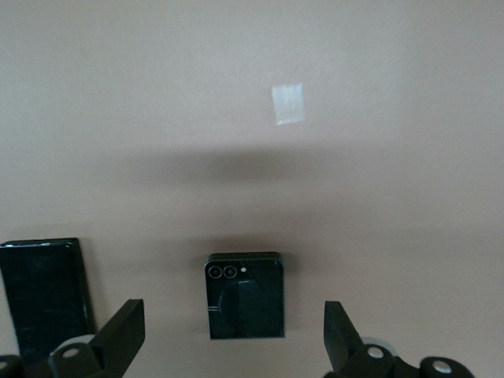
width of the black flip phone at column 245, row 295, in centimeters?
6.9
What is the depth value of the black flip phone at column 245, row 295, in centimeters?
27.3
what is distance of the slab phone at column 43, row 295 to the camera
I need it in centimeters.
28.3
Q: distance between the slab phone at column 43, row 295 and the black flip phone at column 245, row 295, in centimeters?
19.0
